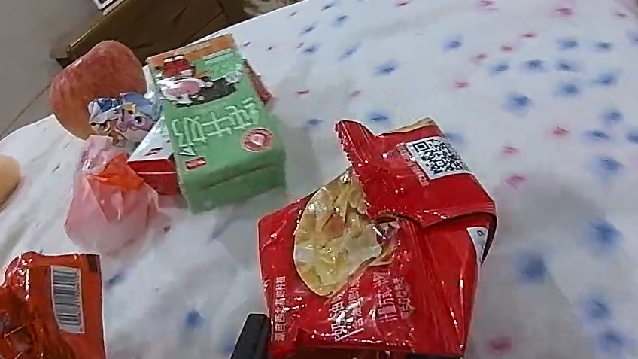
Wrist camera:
Prompt: If the nightstand at (186, 2) got shoved away from the red snack wrapper at (375, 342), would it move to the right from the camera's view?
Response: No

Prompt: Which direction, left or right, must x grow across the image so that the red snack wrapper at (375, 342) gets a smaller x than the nightstand at (186, 2)?
Response: Left

Prompt: In a camera frame with z pointing forward, is the z-offset from the red snack wrapper at (375, 342) to the nightstand at (186, 2) positive or negative?
Response: Positive

Prompt: Of the statements the nightstand at (186, 2) is nearer or the red snack wrapper at (375, 342) is nearer, regarding closeness to the lens, which one holds?
Response: The red snack wrapper is nearer

